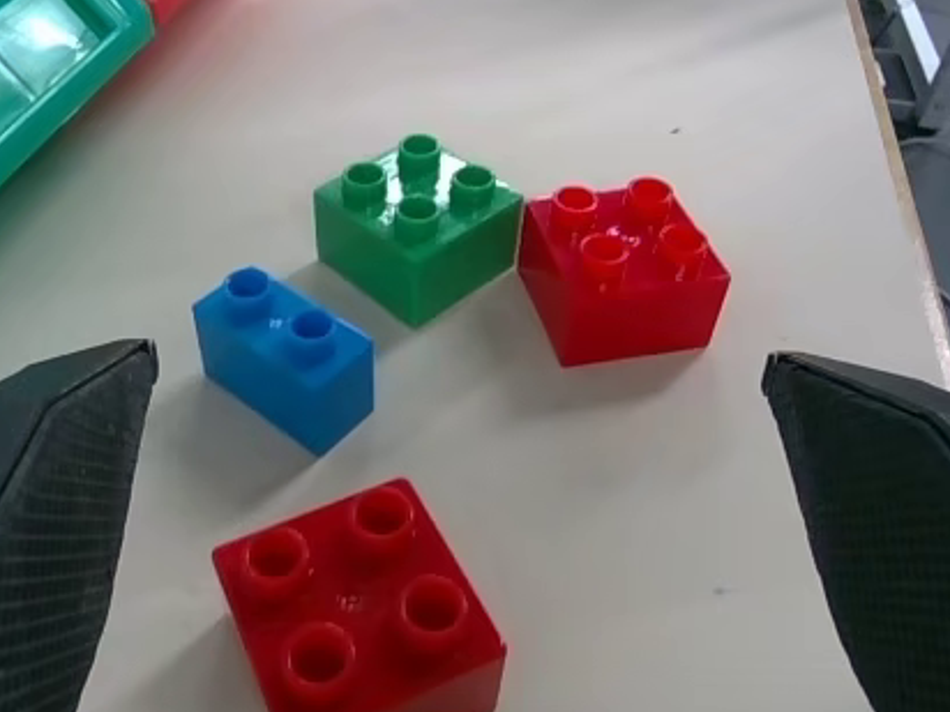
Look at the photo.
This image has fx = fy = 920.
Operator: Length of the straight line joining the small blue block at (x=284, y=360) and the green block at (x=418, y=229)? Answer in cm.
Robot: 4.2
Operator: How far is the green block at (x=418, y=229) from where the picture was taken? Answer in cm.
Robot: 18.6
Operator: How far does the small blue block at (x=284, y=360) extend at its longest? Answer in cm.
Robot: 3.8
